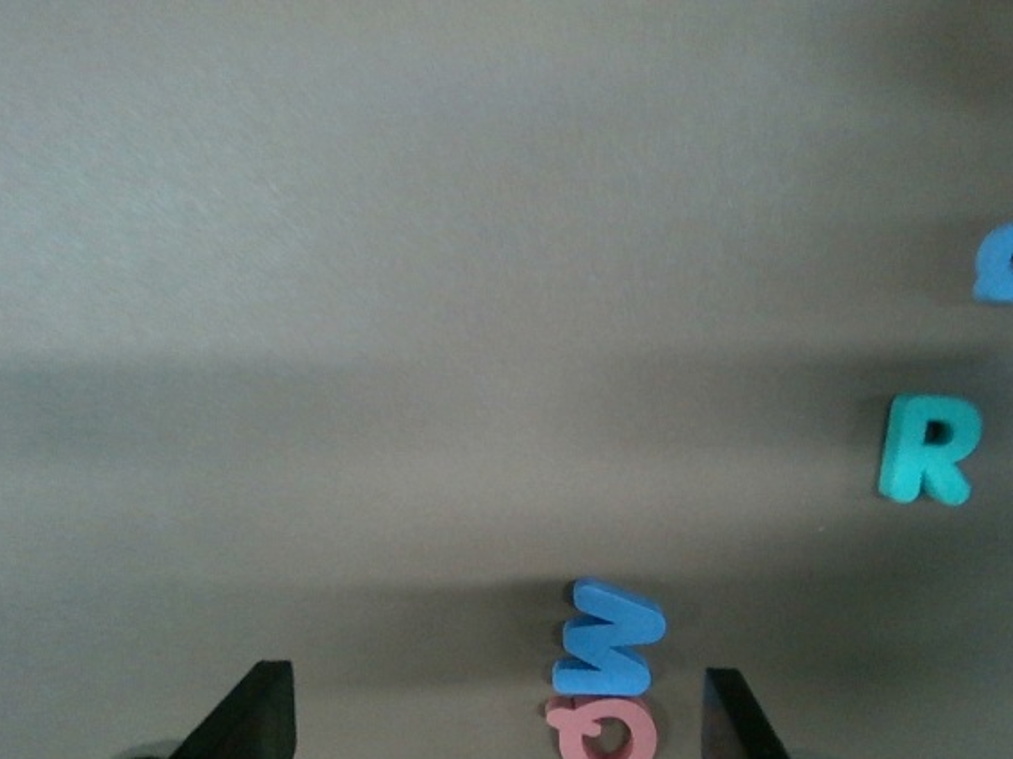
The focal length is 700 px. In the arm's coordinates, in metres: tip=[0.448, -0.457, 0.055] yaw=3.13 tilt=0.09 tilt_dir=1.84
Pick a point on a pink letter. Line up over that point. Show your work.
Pink letter: at (576, 716)
Where the gripper would land: (507, 594)
Error right in the picture ≈ 0.021 m
Error up in the picture ≈ -0.042 m
Picture right, in the arm's axes = (cos(yaw), sin(yaw)) = (cos(3.13), sin(3.13)) = (-1.000, 0.012)
Picture up, in the arm's axes = (-sin(yaw), cos(yaw)) = (-0.012, -1.000)
Move = error right × picture right + error up × picture up = 0.021 × (-1.000, 0.012) + (-0.042) × (-0.012, -1.000) = (-0.020, 0.042) m
Target = tip + move = (0.448, -0.457) + (-0.020, 0.042) = (0.428, -0.415) m
Distance to move = √((-0.020)² + 0.042²) = 0.047 m
Lined up already (within 0.02 m)? 0.047 ≥ 0.02, so no
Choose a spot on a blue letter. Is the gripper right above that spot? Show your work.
Blue letter: at (935, 429)
Where the gripper would land: (507, 594)
Error right in the picture ≈ 0.137 m
Error up in the picture ≈ 0.052 m
Picture right, in the arm's axes = (cos(yaw), sin(yaw)) = (cos(3.13), sin(3.13)) = (-1.000, 0.012)
Picture up, in the arm's axes = (-sin(yaw), cos(yaw)) = (-0.012, -1.000)
Move = error right × picture right + error up × picture up = 0.137 × (-1.000, 0.012) + 0.052 × (-0.012, -1.000) = (-0.138, -0.050) m
Target = tip + move = (0.448, -0.457) + (-0.138, -0.050) = (0.310, -0.507) m
Distance to move = √((-0.138)² + (-0.050)²) = 0.147 m
Lined up (within 0.02 m)? 0.147 ≥ 0.02, so no
